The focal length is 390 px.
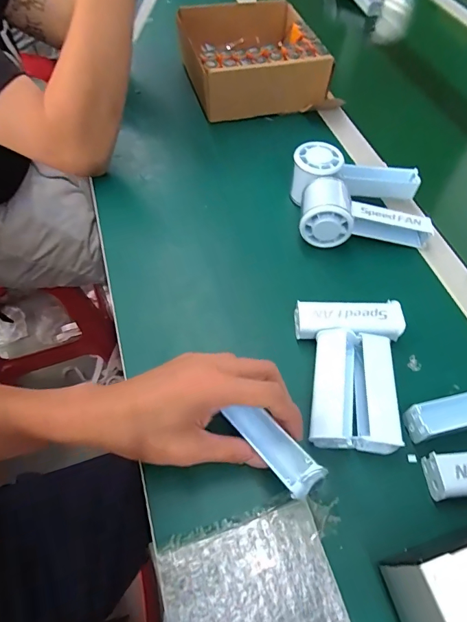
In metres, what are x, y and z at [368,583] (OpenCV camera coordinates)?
(0.097, 0.195, 0.268)

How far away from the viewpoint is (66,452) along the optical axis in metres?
0.556

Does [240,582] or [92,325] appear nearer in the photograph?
[240,582]

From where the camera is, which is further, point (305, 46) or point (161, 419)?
point (305, 46)

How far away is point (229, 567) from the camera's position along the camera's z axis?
274 mm

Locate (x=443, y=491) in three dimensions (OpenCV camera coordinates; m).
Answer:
(0.161, 0.138, 0.286)

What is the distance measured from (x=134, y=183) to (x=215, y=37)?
0.349 meters

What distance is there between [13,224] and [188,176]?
32.3 cm

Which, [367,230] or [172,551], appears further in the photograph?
[367,230]

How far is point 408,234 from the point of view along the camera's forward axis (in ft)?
1.455

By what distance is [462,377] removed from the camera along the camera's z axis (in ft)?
1.273

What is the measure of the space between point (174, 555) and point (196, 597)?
3.1cm

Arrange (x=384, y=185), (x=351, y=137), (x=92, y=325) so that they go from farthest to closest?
(x=92, y=325) > (x=351, y=137) > (x=384, y=185)

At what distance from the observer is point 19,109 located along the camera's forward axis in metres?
0.429

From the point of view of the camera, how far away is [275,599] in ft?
0.862

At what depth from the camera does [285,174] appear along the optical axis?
0.538 m

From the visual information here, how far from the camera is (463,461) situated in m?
0.293

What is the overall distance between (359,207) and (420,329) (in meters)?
0.152

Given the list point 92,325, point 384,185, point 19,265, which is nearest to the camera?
point 384,185

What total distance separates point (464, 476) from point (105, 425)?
0.270 m

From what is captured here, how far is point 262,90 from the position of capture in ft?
1.838

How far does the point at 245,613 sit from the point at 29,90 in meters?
0.512

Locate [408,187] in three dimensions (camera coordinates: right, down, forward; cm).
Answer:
(21.4, -15.0, 46.8)
